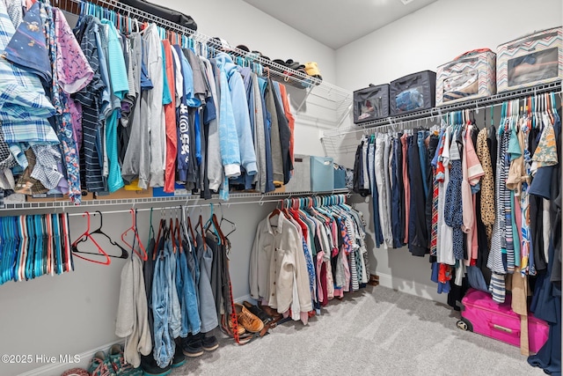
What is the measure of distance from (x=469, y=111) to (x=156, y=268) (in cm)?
243

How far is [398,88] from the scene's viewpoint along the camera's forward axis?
8.14 feet

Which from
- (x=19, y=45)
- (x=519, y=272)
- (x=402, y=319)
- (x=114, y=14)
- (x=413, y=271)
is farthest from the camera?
(x=413, y=271)

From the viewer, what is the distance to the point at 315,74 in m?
2.67

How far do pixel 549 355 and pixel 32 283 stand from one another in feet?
9.83

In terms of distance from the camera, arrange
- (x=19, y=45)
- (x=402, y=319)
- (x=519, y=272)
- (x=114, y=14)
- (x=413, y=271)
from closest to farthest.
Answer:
(x=19, y=45)
(x=114, y=14)
(x=519, y=272)
(x=402, y=319)
(x=413, y=271)

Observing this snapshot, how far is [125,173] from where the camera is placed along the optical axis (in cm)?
129

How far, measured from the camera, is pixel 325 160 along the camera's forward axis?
101 inches

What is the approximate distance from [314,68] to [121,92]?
75.4 inches

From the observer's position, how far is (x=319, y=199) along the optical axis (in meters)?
2.60

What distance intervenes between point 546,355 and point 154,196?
2.53 metres

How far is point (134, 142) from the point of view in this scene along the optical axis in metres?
1.31

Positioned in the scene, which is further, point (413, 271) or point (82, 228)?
point (413, 271)

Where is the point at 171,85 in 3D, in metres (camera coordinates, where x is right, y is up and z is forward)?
(-0.57, 0.53, 1.43)

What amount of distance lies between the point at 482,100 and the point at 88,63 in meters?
2.47

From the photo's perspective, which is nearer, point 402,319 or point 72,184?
point 72,184

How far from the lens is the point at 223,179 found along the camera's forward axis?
1.61 m

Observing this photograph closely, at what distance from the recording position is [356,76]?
3174mm

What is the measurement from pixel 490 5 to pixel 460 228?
184 cm

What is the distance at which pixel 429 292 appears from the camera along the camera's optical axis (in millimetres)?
2600

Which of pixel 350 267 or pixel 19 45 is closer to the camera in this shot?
pixel 19 45

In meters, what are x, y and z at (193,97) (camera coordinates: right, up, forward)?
(-0.47, 0.48, 1.47)

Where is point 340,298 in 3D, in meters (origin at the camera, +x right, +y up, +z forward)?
(0.56, -1.05, 2.61)
